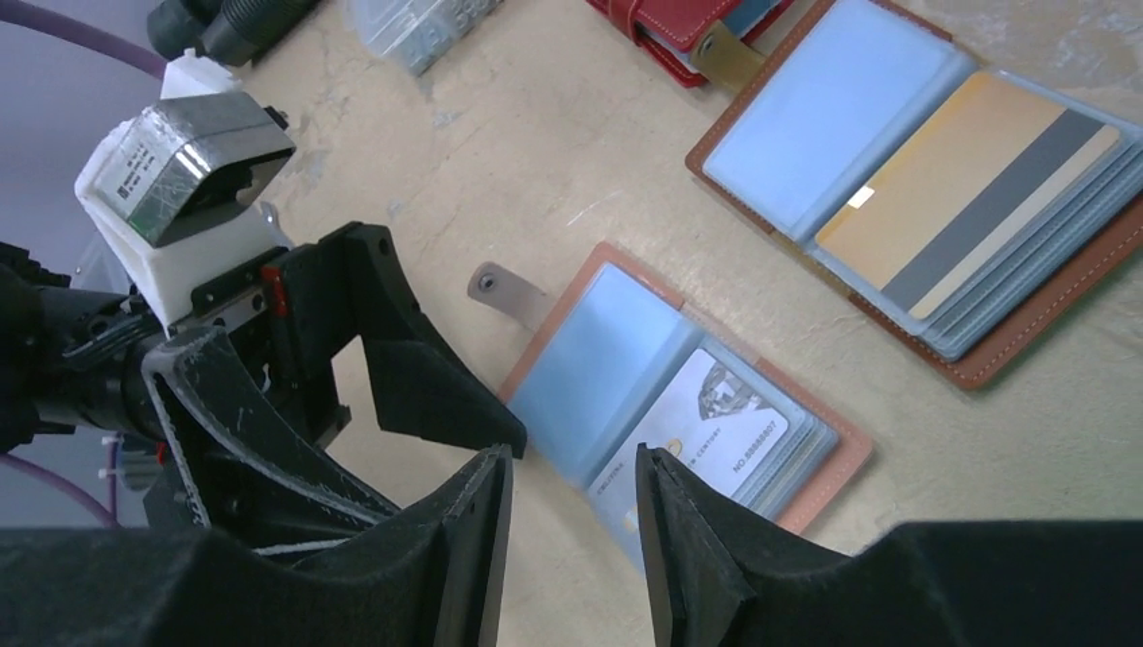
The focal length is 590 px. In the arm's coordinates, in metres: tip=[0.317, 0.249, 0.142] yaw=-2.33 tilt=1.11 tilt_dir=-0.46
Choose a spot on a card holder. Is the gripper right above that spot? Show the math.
Card holder: pixel (942, 252)
Where the gripper would land: (711, 443)
Offset right in the image ≈ 0.089 m
Offset up in the image ≈ 0.066 m
Image right, in the arm's axes = (cos(yaw), sin(yaw)) = (cos(-2.33), sin(-2.33)) = (-0.688, -0.725)
Image up, in the arm's axes = (-sin(yaw), cos(yaw)) = (0.725, -0.688)
Move = offset right * image right + offset up * image up = 0.089 * (-0.688, -0.725) + 0.066 * (0.725, -0.688) = (-0.013, -0.110) m
Goal = tip + move = (0.317, 0.249) + (-0.013, -0.110) = (0.304, 0.139) m
Distance to move = sqrt((-0.013)^2 + (-0.110)^2) = 0.111 m
Lined up (within 0.02 m)? 0.111 >= 0.02, so no
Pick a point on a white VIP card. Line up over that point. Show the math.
White VIP card: pixel (712, 421)
Where the gripper would land: (711, 443)
Offset right in the image ≈ 0.000 m
Offset up in the image ≈ 0.008 m
Image right, in the arm's axes = (cos(yaw), sin(yaw)) = (cos(-2.33), sin(-2.33)) = (-0.688, -0.725)
Image up, in the arm's axes = (-sin(yaw), cos(yaw)) = (0.725, -0.688)
Move = offset right * image right + offset up * image up = 0.000 * (-0.688, -0.725) + 0.008 * (0.725, -0.688) = (0.006, -0.006) m
Goal = tip + move = (0.317, 0.249) + (0.006, -0.006) = (0.323, 0.243) m
Distance to move = sqrt(0.006^2 + (-0.006)^2) = 0.008 m
Lined up already (within 0.02 m)? 0.008 < 0.02, so yes
